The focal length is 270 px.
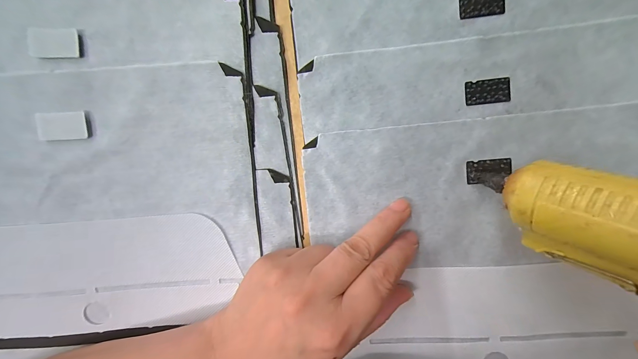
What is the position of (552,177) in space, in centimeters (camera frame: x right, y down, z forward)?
(11.9, -0.1, 13.8)

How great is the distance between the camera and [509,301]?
7.42 inches

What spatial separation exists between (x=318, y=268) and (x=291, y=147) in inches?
3.43

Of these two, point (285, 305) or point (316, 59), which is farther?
point (316, 59)

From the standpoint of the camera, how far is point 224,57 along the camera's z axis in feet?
0.60

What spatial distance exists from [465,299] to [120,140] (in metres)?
0.27

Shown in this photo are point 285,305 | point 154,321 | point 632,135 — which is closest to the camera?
point 285,305

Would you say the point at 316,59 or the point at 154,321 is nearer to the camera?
the point at 316,59

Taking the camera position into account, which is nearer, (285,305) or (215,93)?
(285,305)

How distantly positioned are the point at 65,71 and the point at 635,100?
0.38 metres

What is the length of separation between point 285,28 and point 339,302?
0.18 metres

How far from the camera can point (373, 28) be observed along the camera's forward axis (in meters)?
0.18

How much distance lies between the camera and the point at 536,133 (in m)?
0.18

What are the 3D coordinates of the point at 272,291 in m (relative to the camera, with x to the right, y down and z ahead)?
(-0.026, 0.063, 0.152)

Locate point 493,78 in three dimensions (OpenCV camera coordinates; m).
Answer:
(0.117, -0.068, 0.181)

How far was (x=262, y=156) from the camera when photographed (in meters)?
0.20

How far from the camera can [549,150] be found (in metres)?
0.18

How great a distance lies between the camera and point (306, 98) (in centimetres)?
19.1

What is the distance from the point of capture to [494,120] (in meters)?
0.18

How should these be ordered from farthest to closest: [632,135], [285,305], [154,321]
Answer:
[154,321], [632,135], [285,305]

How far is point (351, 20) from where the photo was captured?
0.607 ft

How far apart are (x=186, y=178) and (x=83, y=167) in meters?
0.08

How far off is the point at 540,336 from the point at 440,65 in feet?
0.66
